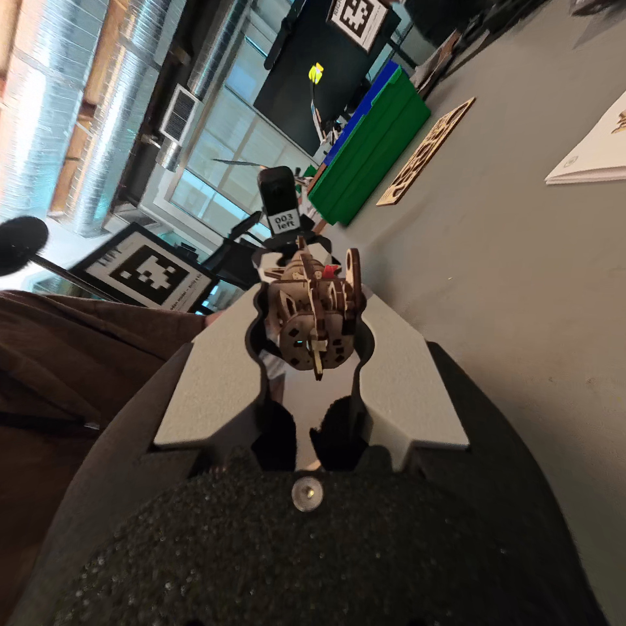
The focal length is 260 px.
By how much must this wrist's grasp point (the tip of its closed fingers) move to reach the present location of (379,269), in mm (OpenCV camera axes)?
(80, -38, 164)

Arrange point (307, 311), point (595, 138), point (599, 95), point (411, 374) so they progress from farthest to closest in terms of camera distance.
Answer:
point (599, 95) > point (595, 138) > point (307, 311) > point (411, 374)

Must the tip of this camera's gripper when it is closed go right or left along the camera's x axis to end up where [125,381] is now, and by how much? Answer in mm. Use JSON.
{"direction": "left", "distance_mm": 282}

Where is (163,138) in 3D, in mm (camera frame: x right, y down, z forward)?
(-2430, -2837, 4259)

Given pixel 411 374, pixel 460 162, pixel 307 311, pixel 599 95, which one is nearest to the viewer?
pixel 411 374

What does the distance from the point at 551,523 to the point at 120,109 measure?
402.2cm

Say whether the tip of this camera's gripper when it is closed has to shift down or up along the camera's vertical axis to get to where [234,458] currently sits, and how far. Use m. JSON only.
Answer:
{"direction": "down", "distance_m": 0.047}

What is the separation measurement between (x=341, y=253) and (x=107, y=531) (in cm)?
49.4

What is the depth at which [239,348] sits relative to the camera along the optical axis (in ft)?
0.294

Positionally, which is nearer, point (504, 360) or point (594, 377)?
point (594, 377)

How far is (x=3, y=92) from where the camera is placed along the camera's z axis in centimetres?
226.3

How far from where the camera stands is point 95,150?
2.896m

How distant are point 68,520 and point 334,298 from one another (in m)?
0.099

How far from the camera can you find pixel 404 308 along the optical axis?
22.5 centimetres

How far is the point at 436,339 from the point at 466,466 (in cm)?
12.8

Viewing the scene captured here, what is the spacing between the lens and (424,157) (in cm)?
38.9

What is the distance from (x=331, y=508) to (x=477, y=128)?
40.1cm

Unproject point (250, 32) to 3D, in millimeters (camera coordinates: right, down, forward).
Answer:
(-965, -4343, 4061)

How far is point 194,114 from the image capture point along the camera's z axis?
3.822 m

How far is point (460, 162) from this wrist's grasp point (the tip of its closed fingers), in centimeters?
26.3

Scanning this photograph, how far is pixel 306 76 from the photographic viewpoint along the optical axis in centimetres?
317.7

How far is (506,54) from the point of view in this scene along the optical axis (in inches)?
14.03

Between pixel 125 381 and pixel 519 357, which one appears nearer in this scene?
pixel 519 357

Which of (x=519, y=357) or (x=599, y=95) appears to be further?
(x=599, y=95)

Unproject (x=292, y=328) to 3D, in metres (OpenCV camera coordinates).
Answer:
(-0.009, 0.007, 0.116)

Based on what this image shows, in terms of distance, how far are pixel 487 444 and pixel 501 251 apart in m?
0.152

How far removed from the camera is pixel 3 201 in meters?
2.379
